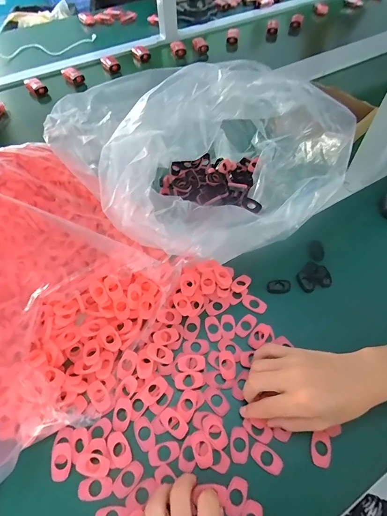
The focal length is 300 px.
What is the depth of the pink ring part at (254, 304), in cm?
40.4
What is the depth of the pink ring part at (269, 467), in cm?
30.9
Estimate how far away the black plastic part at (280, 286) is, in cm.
41.9
